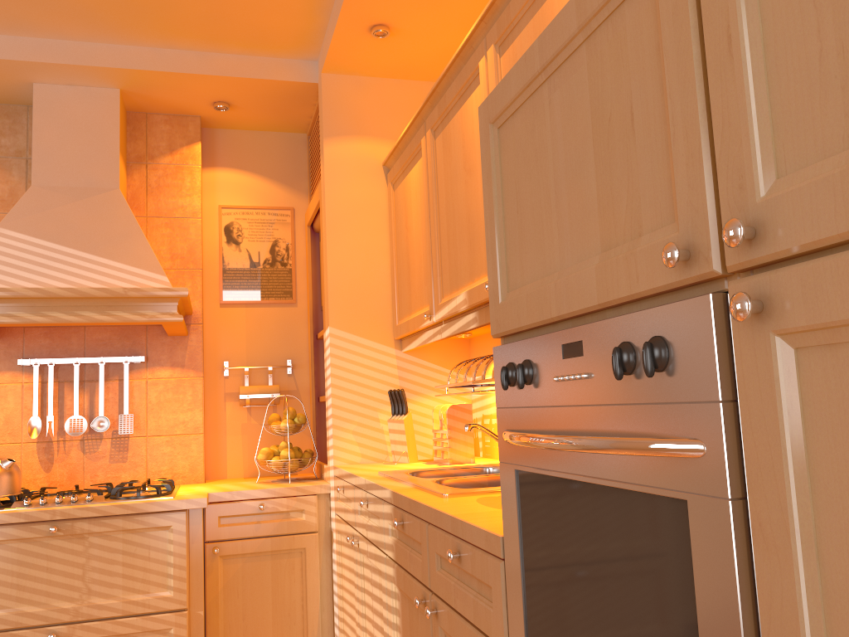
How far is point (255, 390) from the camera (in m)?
3.45
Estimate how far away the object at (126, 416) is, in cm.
321.9
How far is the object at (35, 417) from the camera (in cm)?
311.6
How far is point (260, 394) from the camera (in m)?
3.45
